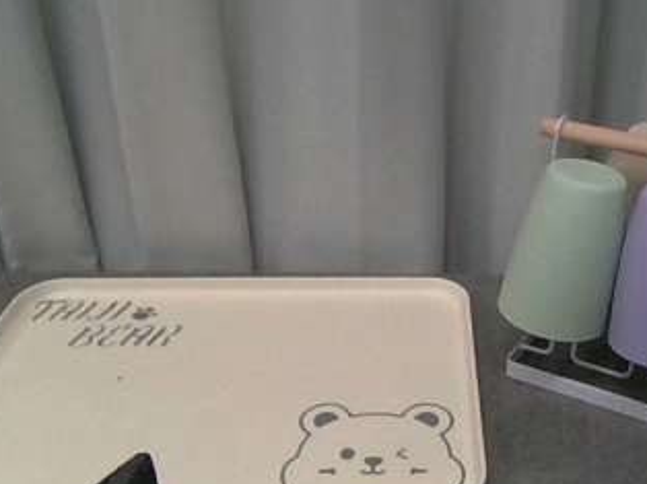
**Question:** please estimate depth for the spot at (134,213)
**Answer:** ~773 millimeters

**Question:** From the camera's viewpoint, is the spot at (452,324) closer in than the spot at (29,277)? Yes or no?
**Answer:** yes

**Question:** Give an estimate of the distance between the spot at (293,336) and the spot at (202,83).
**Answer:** ~221 millimeters

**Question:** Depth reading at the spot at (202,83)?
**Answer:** ~697 millimeters

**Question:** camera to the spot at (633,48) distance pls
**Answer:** ~679 millimeters

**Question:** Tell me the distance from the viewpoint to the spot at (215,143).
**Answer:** ~721 millimeters

